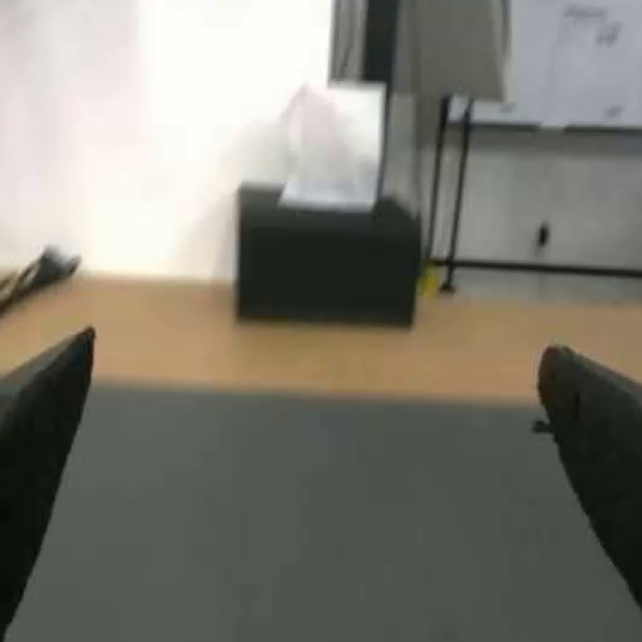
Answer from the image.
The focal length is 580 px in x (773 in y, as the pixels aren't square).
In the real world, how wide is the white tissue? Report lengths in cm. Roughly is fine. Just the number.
10

